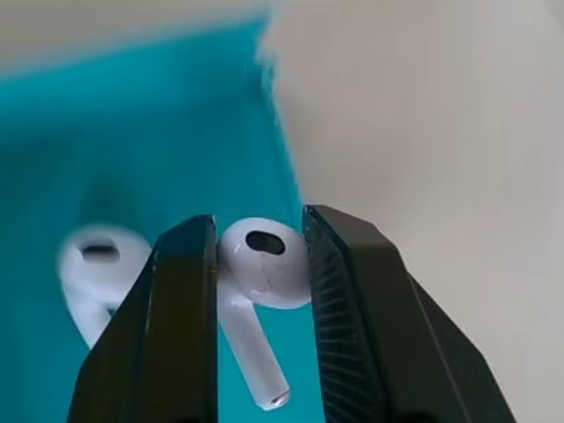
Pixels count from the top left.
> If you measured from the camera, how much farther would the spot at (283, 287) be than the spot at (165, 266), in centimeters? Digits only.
2.2
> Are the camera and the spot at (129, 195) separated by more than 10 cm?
yes
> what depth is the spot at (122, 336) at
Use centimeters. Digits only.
6.7
